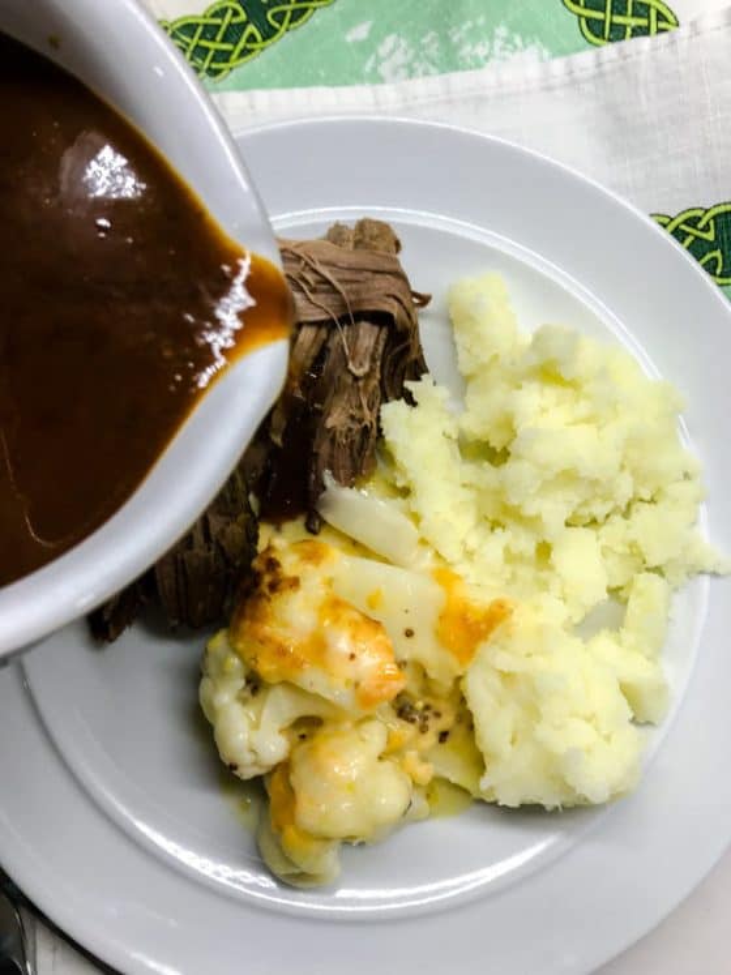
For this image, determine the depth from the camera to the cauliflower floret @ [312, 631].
~526 millimetres
